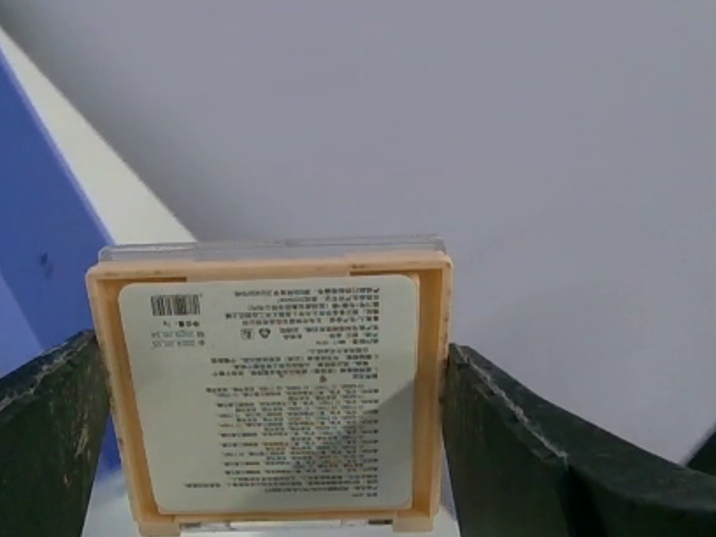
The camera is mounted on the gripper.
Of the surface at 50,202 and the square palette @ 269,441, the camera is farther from the surface at 50,202.
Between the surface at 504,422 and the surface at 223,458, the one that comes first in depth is the surface at 504,422.
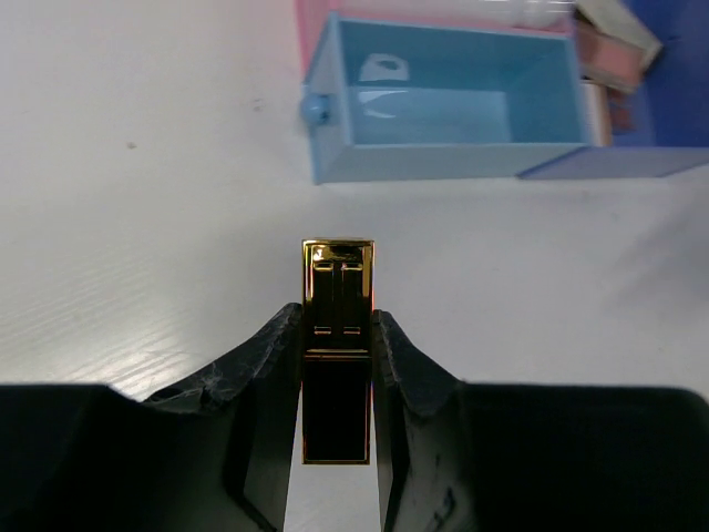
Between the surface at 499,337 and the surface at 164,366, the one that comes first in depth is the surface at 164,366.
